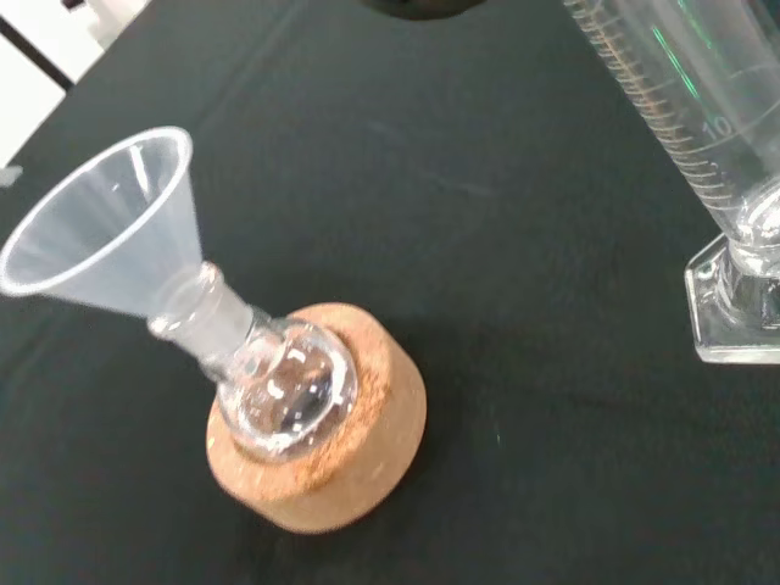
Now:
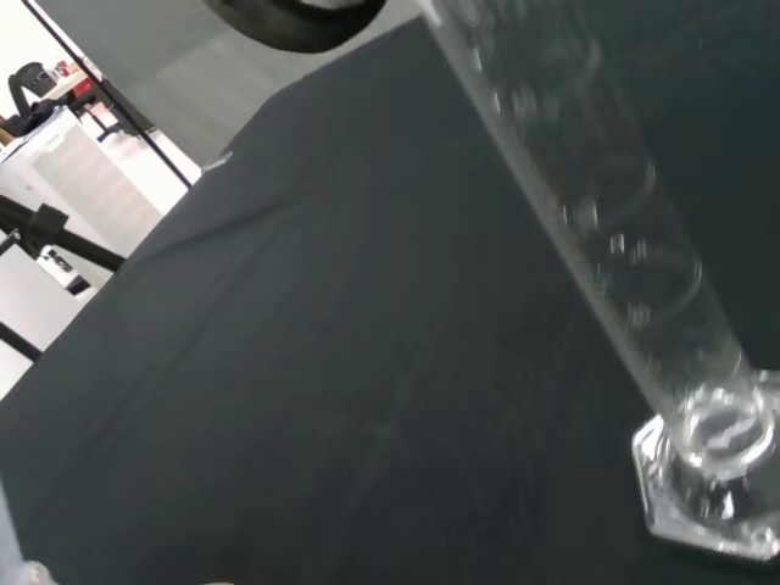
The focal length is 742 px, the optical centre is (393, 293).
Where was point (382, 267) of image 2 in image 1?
[472, 26]
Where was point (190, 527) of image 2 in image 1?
[279, 257]
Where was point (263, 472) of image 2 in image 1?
[351, 217]
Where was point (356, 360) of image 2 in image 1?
[446, 120]
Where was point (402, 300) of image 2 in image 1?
[496, 64]
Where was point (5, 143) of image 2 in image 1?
out of view
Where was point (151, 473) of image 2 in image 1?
[230, 206]
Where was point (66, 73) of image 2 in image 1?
out of view
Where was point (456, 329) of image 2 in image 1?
[557, 100]
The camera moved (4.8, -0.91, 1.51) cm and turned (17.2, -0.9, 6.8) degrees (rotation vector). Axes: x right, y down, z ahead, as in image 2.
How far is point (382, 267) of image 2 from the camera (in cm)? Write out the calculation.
Same point in image 1: (472, 26)
Lens distortion: small
Without the rotation = (472, 26) rotated by (-17.2, 0.9, -6.8) degrees = (461, 251)
Disparity in x = 461 - 382 = 79 px
Pixels from centre = 461 - 393 = 68 px
Depth = (focal length * move right - pixels from centre * move ahead) / disparity = (742 * 4.8 - 68 * 1.51) / 79 = (3561.6 - 102.68) / 79 = 3458.92 / 79 = 43.8 cm
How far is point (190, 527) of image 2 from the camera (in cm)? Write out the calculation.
Same point in image 1: (279, 257)
Lens distortion: small
Without the rotation = (279, 257) rotated by (-17.2, 0.9, -6.8) degrees = (297, 497)
Disparity in x = 297 - 190 = 107 px
Pixels from centre = 297 - 393 = -96 px
Depth = (focal length * move right - pixels from centre * move ahead) / disparity = (742 * 4.8 - (-96) * 1.51) / 107 = (3561.6 - (-144.96)) / 107 = 3706.56 / 107 = 34.6 cm
